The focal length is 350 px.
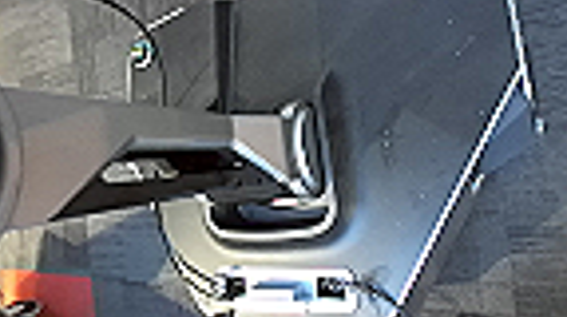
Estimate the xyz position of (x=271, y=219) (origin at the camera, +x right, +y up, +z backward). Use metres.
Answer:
(-0.019, -0.097, -0.545)

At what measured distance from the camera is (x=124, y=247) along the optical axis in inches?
43.96

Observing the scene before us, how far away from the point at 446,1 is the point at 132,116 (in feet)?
1.275

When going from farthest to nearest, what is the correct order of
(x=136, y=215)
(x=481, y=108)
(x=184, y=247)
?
(x=136, y=215) → (x=184, y=247) → (x=481, y=108)

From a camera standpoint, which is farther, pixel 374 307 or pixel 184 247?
pixel 184 247

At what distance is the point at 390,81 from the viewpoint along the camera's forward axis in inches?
17.56

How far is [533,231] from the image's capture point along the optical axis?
606 millimetres

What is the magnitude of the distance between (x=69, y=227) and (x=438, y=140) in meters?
1.310

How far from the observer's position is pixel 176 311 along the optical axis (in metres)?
1.022

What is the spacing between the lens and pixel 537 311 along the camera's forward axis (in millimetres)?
604

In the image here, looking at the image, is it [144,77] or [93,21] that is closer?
[144,77]

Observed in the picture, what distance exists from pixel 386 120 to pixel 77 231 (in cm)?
121.7

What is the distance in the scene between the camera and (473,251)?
0.652 meters

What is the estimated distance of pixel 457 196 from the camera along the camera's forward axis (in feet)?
1.300

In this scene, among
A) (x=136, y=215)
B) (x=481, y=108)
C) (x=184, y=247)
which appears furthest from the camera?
(x=136, y=215)

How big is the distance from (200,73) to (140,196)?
1.250 ft

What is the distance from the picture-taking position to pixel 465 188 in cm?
40.2

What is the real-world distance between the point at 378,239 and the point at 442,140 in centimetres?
14.2

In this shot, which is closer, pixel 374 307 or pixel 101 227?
pixel 374 307

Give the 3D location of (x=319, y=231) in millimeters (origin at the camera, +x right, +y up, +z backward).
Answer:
(46, -94, -441)

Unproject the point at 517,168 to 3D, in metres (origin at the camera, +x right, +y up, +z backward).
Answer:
(0.419, -0.018, -0.615)

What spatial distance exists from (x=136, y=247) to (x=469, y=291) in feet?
3.044

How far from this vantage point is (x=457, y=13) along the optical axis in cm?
41.6
